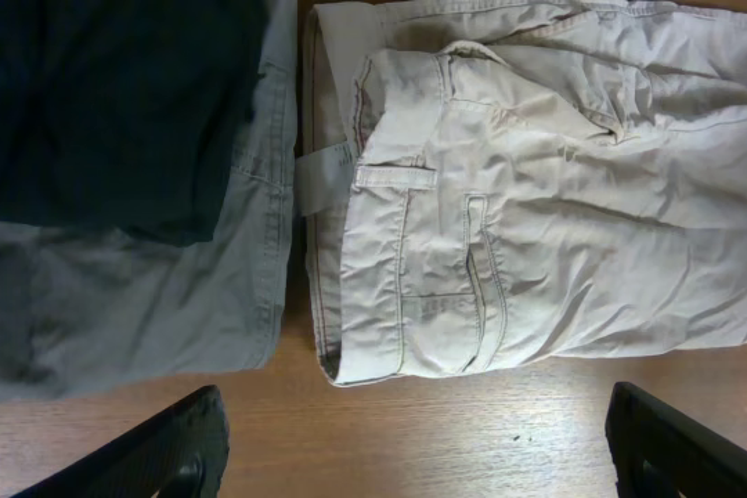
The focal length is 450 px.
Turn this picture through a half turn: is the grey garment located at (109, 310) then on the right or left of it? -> Right.
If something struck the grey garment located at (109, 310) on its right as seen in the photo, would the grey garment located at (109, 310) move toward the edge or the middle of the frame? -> The edge.
